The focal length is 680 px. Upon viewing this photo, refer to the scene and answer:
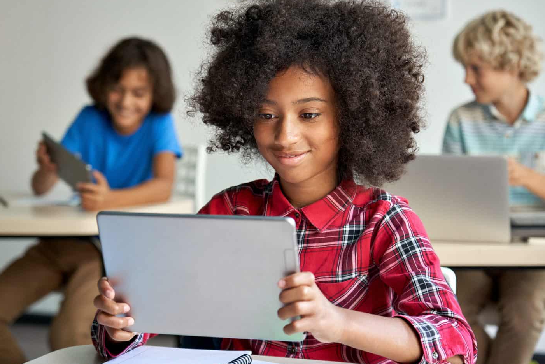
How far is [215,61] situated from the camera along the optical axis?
118 centimetres

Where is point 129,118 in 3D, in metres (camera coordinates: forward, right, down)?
(2.72, -0.57, -0.26)

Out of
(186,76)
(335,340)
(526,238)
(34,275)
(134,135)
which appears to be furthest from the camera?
(186,76)

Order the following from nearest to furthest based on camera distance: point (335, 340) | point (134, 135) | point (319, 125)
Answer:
point (335, 340) < point (319, 125) < point (134, 135)

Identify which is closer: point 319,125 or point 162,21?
point 319,125

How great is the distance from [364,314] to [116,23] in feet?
10.3

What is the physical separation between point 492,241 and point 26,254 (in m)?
1.56

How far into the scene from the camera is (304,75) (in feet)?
3.50

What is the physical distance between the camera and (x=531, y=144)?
241 cm

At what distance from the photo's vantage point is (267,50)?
1.06m

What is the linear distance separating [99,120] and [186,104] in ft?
5.22

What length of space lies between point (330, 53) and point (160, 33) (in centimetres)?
268

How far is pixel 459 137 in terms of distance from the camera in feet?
8.33

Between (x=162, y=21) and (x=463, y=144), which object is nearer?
(x=463, y=144)

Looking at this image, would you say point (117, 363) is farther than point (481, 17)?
No

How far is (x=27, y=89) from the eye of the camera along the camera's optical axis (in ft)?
12.5

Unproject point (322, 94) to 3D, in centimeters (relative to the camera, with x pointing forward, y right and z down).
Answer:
(107, 8, -14)

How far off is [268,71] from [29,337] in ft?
9.88

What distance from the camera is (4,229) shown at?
6.90 feet

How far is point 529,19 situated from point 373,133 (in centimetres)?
232

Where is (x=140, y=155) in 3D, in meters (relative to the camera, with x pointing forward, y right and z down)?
(2.76, -0.54, -0.11)

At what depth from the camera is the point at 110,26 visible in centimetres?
366

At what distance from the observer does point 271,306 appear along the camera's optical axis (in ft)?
2.61
